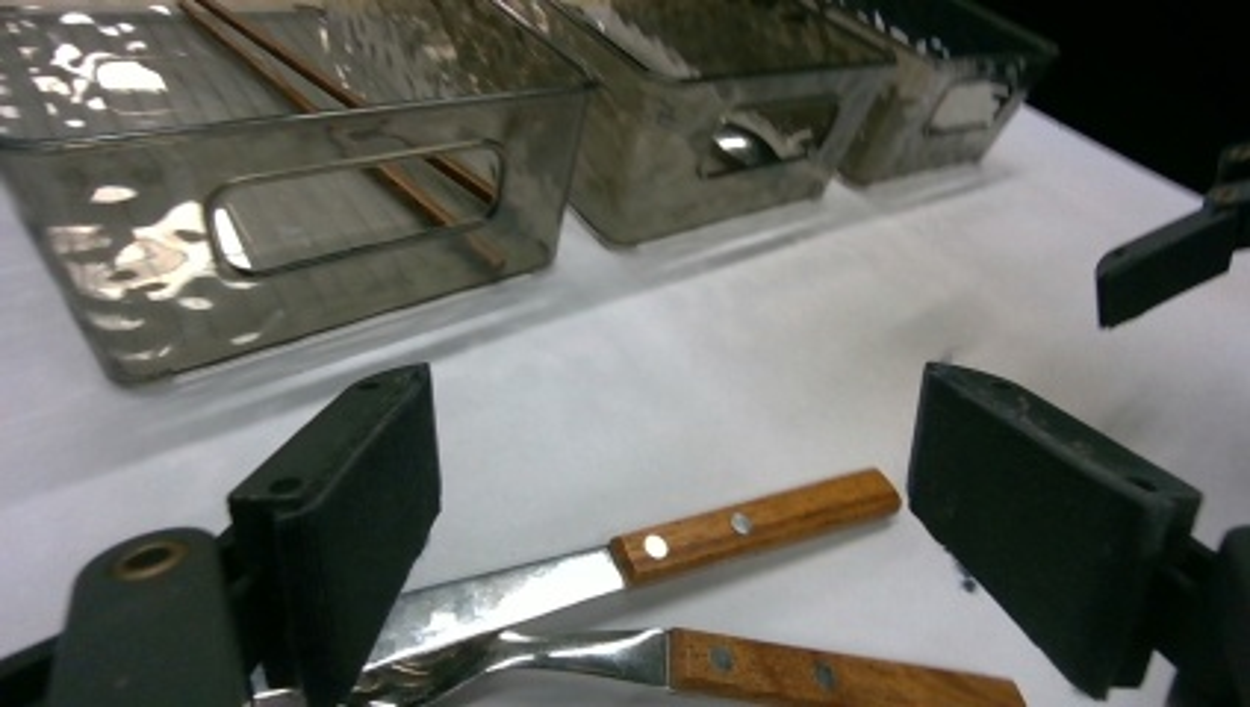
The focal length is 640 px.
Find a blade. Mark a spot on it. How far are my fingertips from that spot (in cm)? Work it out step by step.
Where the fingertips would meet: at (678, 396), depth ~ 11.4 cm
Blade: at (449, 611), depth ~ 14.4 cm
Forward = object depth - fingertip depth = 14.4 - 11.4 = 3.0 cm
Right of the fingertips ~ -4.9 cm
Down from the fingertips ~ 5.1 cm
Straight-line distance = sqrt(forward**2 + right**2 + down**2) = sqrt(3.0**2 + (-4.9)**2 + 5.1**2) = 7.7 cm
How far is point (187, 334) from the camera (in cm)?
17.4
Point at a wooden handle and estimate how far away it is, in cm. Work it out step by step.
Pixel: (770, 522)
Edge pixels: (749, 501), (762, 549)
Span in pixels = sqrt((762 - 749)**2 + (549 - 501)**2) = 50 px
True span ~ 1.4 cm
Depth = focal length * true span / span in pixels = 640 * 1.4 / 50 = 17.9 cm
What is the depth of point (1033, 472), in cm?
7.1
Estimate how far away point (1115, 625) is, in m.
0.063
